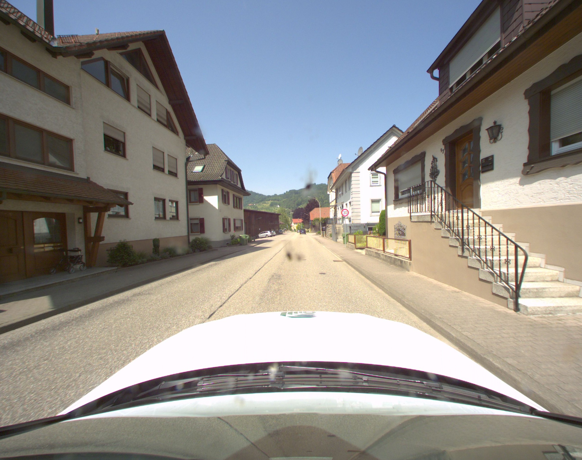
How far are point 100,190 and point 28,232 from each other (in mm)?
2290

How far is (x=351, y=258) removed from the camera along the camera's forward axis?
10190mm

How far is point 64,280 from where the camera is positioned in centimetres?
643

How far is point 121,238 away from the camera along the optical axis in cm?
1008

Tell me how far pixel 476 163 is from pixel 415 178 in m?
3.35

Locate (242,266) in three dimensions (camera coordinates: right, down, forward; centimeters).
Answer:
(-224, 159, 919)

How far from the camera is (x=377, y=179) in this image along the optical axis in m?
20.3

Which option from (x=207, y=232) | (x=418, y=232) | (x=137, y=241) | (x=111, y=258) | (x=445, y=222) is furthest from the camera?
(x=207, y=232)

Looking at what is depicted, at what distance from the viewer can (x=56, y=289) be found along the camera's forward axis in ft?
19.2

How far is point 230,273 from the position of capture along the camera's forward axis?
8.03 metres

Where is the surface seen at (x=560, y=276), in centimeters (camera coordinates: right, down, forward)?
(458, 82, 375)

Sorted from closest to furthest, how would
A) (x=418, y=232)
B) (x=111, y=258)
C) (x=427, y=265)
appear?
(x=427, y=265) → (x=418, y=232) → (x=111, y=258)

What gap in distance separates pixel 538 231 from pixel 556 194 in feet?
2.31

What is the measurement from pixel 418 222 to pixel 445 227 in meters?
1.17

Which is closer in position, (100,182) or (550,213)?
(550,213)

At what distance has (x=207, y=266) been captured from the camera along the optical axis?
1011 cm

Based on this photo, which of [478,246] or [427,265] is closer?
[478,246]

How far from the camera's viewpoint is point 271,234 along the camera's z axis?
51.8 m

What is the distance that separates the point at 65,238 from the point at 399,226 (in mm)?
13228

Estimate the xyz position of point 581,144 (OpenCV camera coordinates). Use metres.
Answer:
(4.77, -1.38, 3.63)

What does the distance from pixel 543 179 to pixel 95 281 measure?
37.2 ft

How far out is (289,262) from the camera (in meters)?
10.3

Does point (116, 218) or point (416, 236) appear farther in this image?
point (116, 218)
